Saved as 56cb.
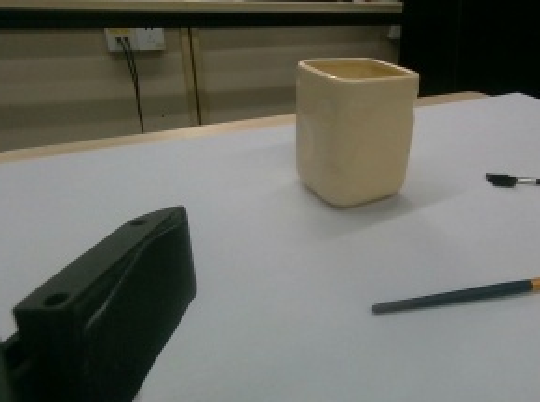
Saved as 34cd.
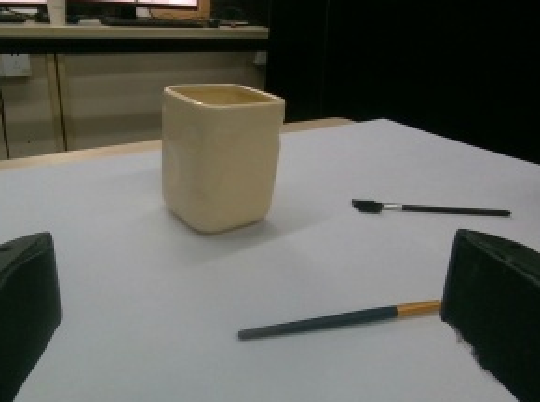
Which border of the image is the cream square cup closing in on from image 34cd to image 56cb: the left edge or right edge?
Right edge.

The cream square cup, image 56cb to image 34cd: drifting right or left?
Left.

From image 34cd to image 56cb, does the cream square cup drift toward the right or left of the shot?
Right.

